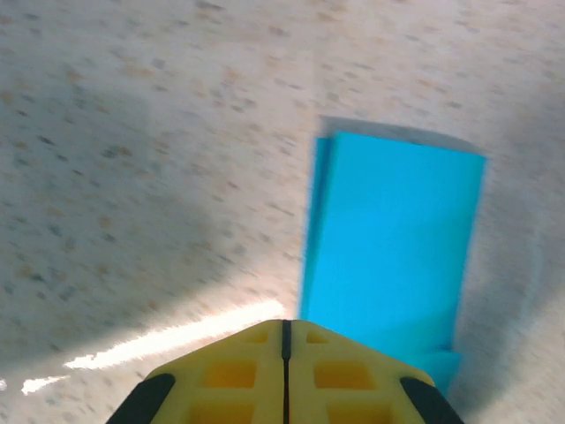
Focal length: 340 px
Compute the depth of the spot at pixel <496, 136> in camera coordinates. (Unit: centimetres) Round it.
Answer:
17 centimetres
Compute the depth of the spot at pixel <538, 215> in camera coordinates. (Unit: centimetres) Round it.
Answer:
20 centimetres
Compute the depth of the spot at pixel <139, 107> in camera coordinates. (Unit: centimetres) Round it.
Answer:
9 centimetres
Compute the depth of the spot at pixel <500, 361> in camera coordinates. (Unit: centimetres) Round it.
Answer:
21 centimetres
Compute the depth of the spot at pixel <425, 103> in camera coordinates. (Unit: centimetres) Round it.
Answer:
14 centimetres
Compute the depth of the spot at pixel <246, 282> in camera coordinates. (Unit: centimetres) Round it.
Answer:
11 centimetres
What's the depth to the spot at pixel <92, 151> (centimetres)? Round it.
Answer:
9 centimetres
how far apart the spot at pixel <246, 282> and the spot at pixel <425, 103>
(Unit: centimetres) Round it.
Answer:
10 centimetres
